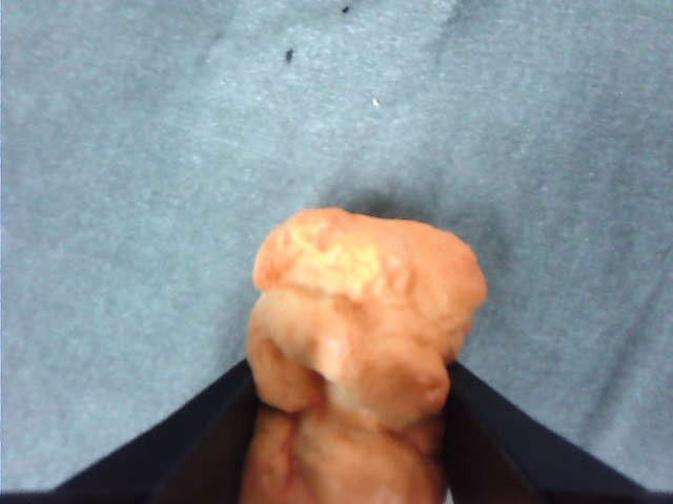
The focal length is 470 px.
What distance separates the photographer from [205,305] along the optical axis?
5.65 inches

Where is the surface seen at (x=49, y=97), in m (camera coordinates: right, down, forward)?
(-0.095, -0.049, 0.153)

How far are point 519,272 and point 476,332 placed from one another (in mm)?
21

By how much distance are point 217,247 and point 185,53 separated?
2.48 inches

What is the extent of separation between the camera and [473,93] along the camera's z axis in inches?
5.64

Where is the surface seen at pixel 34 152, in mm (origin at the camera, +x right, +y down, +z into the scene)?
(-99, -31, 152)

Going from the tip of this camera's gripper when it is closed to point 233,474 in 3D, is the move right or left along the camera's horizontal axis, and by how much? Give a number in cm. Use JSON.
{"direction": "left", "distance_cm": 2.3}

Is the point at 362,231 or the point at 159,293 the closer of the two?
the point at 362,231

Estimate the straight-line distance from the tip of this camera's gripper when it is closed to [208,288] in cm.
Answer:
5.0

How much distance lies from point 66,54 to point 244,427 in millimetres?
133

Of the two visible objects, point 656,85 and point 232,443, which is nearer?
point 232,443

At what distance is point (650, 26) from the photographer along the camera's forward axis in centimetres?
14.1

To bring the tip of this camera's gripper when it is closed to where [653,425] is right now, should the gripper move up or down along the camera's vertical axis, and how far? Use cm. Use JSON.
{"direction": "down", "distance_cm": 1.9}

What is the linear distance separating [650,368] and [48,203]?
0.608 ft

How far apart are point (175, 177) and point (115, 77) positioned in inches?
1.53

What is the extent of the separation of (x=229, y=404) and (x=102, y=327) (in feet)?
0.243

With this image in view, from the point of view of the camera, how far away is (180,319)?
14.4 centimetres

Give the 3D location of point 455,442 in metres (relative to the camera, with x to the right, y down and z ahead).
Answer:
(0.023, 0.040, 0.098)

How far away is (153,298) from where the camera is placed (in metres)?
0.145

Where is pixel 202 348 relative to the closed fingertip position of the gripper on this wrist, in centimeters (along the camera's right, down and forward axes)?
(-4.4, 0.0, 1.9)

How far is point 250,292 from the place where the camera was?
0.143 m

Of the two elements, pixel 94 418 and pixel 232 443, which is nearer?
pixel 232 443

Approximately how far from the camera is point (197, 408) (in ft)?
0.295

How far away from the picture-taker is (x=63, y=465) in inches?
5.61

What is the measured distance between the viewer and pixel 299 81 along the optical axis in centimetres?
14.7
